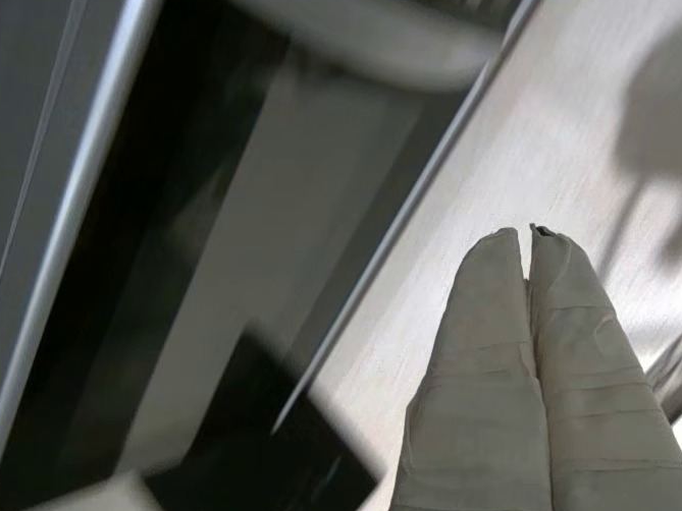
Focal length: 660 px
Please estimate how far pixel (208, 329) lies from pixel (191, 352). (Unit: centimeters) Reply in plain English.
=> I get 2.0 cm.
Of pixel (425, 2) and pixel (208, 329), which one is farther from the camera? Reply in plain English.
=> Pixel (208, 329) is farther.
Order pixel (238, 361) and pixel (371, 78) by distance to the camera: which is closest? Reply in plain English.
=> Going with pixel (371, 78).
I need to know if pixel (191, 352) is closer than 90 cm to the camera.
=> Yes
How much distance lies between pixel (425, 2) and pixel (241, 361), point to point? (Unit: centimeters) Reply in plain English.
=> Roughly 27.8 cm.
Find the depth of pixel (241, 361). (Unit: centimeters) Reply in plain English.
=> 49.3 cm.
Estimate the distance between the camera and pixel (227, 351). (Unit: centimeters) Reply in plain English.
=> That's 47.2 cm.
